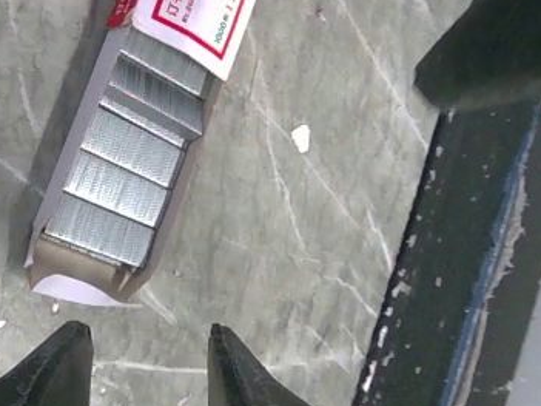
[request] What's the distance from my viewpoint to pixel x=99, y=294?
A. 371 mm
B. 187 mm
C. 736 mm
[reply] B
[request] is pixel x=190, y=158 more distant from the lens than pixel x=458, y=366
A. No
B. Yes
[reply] A
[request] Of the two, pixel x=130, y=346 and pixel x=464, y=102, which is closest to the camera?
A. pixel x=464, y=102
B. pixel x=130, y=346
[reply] A
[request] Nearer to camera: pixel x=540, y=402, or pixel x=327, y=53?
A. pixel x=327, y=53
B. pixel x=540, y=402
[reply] A
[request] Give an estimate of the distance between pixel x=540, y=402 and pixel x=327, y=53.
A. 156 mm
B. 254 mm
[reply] B
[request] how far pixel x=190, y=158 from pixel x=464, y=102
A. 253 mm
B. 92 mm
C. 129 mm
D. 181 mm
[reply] B
